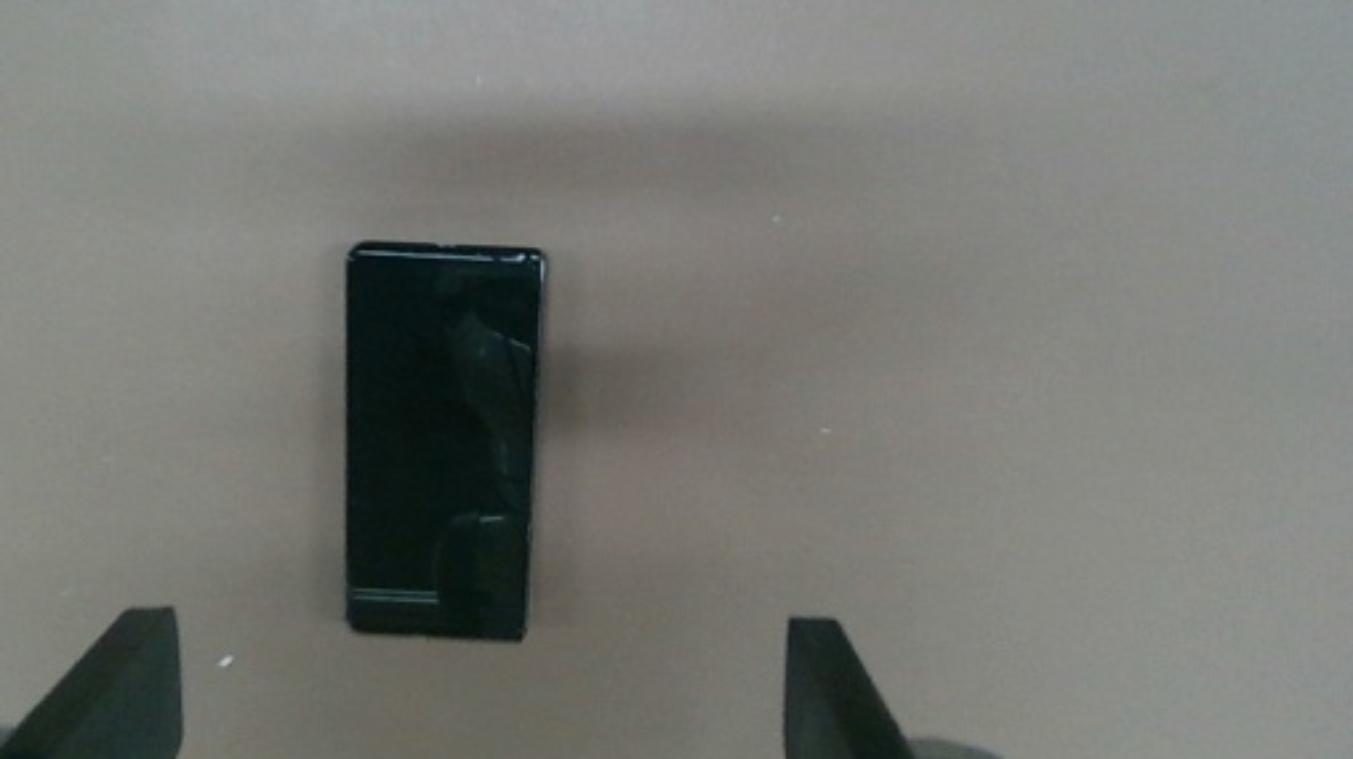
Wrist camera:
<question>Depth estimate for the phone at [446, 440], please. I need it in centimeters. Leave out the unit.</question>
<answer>38.6</answer>
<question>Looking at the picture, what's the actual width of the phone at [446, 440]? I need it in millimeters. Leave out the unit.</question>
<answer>71</answer>
